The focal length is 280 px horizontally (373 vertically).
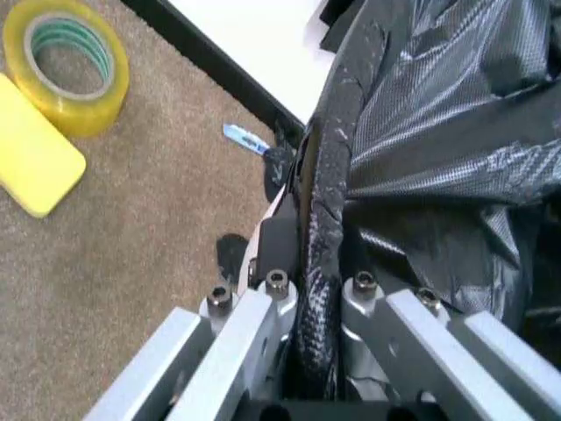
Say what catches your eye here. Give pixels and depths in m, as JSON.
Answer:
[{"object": "flat yellow block", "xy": [31, 153], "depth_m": 0.309}, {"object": "bag", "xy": [320, 264], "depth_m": 0.096}]

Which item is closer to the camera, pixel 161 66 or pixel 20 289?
pixel 20 289

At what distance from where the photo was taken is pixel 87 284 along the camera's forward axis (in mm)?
343

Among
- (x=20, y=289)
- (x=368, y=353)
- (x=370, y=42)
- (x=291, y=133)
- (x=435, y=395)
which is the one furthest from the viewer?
(x=291, y=133)

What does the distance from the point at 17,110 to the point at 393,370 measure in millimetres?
409

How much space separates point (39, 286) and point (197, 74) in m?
0.326

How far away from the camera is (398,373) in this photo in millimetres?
78

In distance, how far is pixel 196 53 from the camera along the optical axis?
18.06 inches

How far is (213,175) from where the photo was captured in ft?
1.567

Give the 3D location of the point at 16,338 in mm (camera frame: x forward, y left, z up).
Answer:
(306, 286, -102)

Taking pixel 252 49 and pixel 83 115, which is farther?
pixel 252 49

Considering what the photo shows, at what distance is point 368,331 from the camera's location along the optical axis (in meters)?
0.087

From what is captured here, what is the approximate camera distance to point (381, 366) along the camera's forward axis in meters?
0.084

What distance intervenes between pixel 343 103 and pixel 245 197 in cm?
40.8

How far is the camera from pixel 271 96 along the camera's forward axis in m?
0.502

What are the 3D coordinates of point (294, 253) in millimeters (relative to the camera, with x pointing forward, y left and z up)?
(106, -6, -11)

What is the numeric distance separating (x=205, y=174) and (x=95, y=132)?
0.159 m

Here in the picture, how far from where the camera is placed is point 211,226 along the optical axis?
1.497ft
